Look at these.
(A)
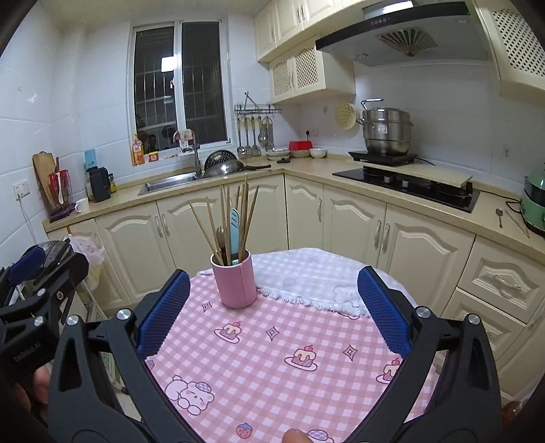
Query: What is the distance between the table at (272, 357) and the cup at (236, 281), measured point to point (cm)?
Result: 15.9 cm
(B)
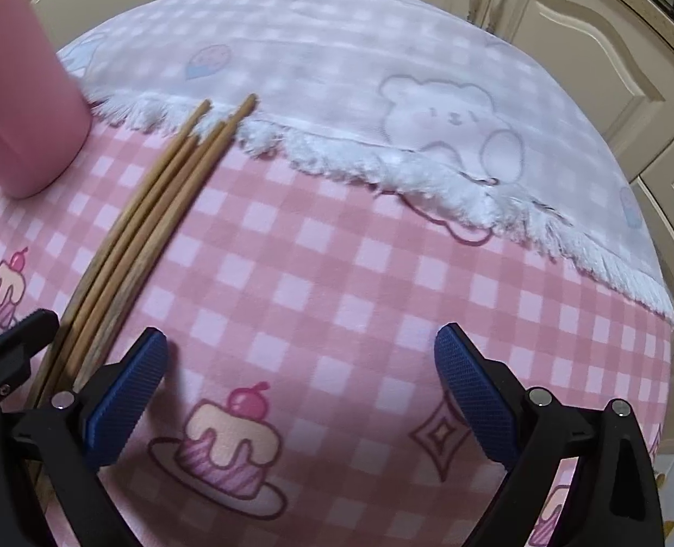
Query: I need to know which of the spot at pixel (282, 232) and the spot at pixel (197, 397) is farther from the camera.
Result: The spot at pixel (282, 232)
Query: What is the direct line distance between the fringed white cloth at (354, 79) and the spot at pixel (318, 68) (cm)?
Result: 2.2 cm
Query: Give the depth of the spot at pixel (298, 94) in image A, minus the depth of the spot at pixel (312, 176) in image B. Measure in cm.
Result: 132.7 cm
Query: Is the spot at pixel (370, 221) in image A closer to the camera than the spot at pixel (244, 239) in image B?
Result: No
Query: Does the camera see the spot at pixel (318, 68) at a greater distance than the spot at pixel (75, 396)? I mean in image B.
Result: Yes
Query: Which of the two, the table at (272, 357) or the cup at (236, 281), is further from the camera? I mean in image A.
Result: The cup
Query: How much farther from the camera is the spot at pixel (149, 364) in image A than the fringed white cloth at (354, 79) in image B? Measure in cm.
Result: 8.9 cm
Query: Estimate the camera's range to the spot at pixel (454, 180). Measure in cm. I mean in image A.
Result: 61.9 cm
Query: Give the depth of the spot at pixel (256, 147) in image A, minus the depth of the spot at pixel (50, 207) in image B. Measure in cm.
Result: 176.0 cm
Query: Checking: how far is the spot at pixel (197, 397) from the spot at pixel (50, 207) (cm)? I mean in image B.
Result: 13.1 cm
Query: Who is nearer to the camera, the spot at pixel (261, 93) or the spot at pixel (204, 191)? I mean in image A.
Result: The spot at pixel (204, 191)
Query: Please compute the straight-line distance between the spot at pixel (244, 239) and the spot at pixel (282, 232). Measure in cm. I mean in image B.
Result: 1.6 cm
